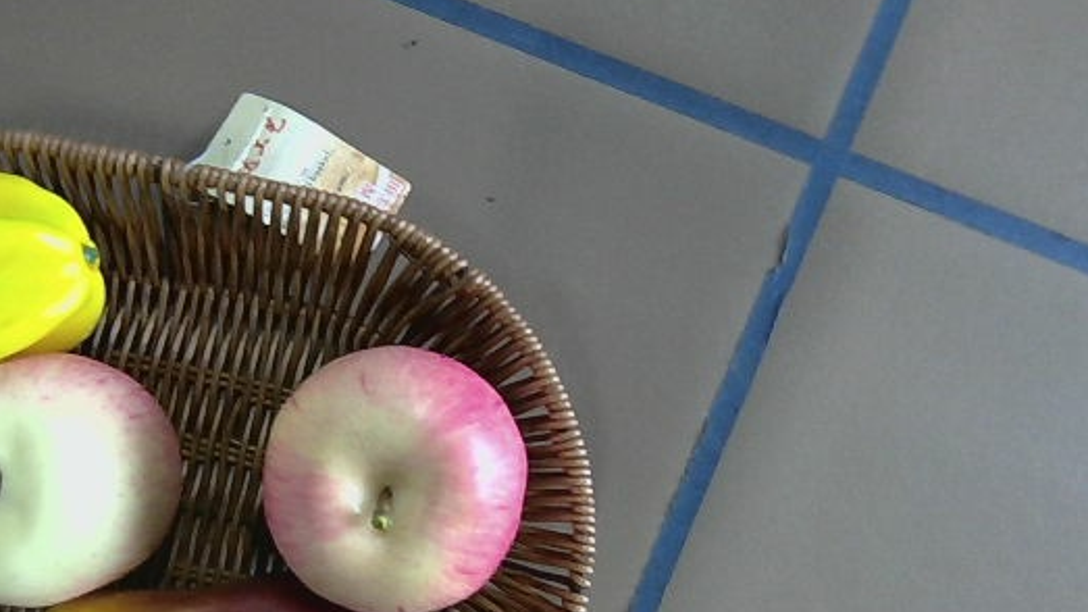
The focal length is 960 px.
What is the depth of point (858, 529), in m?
0.350
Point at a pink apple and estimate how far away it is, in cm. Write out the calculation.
Location: (394, 467)
Edge pixels: (264, 456), (520, 504)
Apparent size = sqrt((520 - 264)^2 + (504 - 456)^2) = 260 px
Physical size ≈ 7.6 cm
Depth = focal length * physical size / apparent size = 960 * 7.6 / 260 = 28.1 cm
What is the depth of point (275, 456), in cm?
28.0
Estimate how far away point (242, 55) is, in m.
0.356
